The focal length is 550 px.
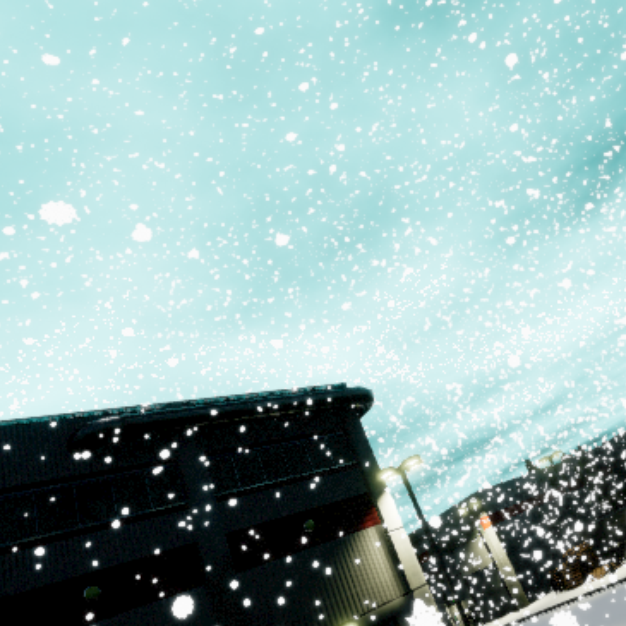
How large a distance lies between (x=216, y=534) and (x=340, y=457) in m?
6.90

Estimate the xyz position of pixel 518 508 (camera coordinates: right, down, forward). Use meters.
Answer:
(22.00, 20.44, 54.97)

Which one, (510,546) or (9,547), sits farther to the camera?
(510,546)

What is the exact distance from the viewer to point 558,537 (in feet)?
180

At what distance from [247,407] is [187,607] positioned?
18.9m

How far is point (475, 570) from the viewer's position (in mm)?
53749

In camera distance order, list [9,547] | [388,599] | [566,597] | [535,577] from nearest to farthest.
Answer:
1. [9,547]
2. [388,599]
3. [566,597]
4. [535,577]

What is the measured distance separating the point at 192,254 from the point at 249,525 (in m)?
15.6

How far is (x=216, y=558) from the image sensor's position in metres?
20.6

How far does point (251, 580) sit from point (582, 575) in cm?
3516

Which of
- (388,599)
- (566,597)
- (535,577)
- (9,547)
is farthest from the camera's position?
(535,577)

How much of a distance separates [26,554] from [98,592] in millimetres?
2445

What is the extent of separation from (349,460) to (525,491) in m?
39.7

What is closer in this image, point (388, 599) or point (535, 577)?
point (388, 599)

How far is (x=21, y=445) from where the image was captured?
811 inches

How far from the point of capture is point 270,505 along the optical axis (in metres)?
22.9

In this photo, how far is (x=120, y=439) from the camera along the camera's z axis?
69.2 feet

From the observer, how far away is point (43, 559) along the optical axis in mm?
18814

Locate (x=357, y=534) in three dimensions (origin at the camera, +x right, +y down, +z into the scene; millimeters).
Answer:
(2183, 9462, 23735)

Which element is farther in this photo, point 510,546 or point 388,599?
point 510,546

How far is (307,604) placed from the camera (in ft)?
69.3

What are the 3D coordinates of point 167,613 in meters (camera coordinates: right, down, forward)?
(-4.46, 9.77, 19.20)

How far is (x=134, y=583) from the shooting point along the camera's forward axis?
762 inches
